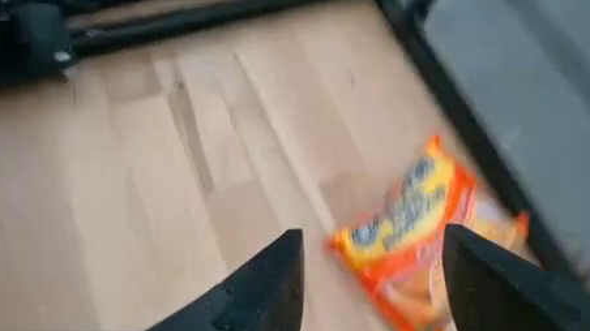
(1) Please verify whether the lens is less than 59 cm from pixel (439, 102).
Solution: yes
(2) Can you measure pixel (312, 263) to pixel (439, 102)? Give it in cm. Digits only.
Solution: 21.1
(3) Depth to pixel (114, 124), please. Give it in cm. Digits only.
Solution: 37.5
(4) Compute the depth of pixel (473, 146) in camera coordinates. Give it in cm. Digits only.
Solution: 39.1
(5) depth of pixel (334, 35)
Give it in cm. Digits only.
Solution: 44.7
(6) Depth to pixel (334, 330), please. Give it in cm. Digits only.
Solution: 31.2
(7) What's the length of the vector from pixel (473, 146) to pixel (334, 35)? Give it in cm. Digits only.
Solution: 18.2
